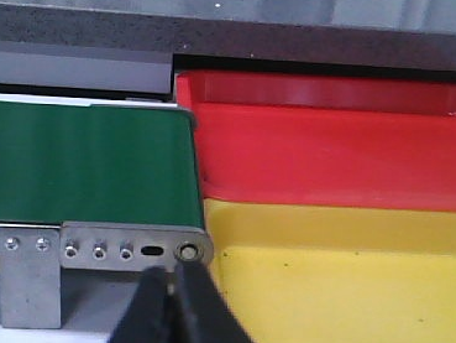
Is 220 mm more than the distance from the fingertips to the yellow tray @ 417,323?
No
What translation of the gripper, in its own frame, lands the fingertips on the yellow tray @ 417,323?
142 mm right, 157 mm down and 208 mm forward
